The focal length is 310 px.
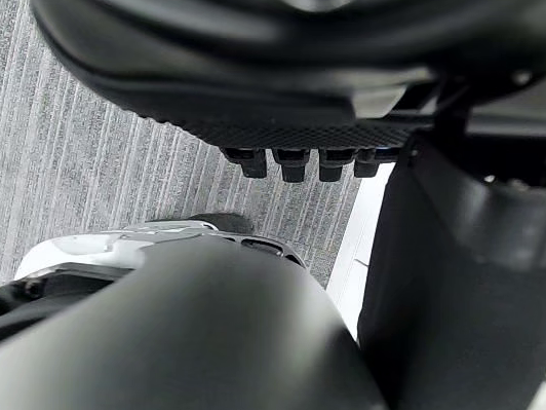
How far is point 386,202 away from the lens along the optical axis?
0.199ft

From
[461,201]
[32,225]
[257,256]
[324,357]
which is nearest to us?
[461,201]

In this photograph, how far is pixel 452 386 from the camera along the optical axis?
4.7 centimetres

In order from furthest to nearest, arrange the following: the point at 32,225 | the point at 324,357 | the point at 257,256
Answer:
1. the point at 32,225
2. the point at 257,256
3. the point at 324,357

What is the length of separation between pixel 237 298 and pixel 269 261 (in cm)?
2.6

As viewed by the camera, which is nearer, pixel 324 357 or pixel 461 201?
pixel 461 201

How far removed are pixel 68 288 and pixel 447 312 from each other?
125mm

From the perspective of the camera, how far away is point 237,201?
59.7 cm

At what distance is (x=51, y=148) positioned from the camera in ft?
1.882

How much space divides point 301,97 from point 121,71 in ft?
0.099

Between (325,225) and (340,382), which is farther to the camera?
(325,225)

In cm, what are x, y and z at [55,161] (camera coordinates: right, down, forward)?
(-36.6, -7.1, 57.5)

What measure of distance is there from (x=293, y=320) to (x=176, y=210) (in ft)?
1.804

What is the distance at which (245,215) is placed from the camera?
0.600 m

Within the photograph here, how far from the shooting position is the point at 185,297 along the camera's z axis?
7.7cm

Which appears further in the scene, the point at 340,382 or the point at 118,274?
the point at 118,274

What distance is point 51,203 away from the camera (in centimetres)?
58.1

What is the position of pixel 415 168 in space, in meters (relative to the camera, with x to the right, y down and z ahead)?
(0.024, -0.006, 0.051)

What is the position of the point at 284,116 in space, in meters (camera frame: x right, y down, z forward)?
(0.003, -0.017, 0.062)

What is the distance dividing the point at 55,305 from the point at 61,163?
22.17 inches

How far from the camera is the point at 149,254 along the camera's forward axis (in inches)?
4.30

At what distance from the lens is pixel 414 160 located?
0.170ft

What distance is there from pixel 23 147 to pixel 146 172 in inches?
7.71
